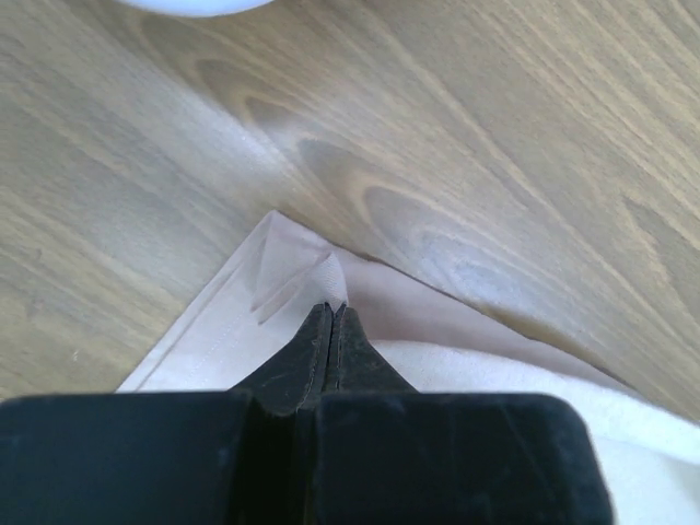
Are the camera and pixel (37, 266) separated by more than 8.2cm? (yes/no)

yes

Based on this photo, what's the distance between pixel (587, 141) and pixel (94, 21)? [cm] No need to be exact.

22cm

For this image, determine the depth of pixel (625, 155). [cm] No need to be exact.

20cm

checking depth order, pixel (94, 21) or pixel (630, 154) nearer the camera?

pixel (94, 21)

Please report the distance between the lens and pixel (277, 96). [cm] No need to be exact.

18cm

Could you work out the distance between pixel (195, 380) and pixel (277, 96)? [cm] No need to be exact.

13cm

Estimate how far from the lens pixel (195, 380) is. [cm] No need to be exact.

20cm

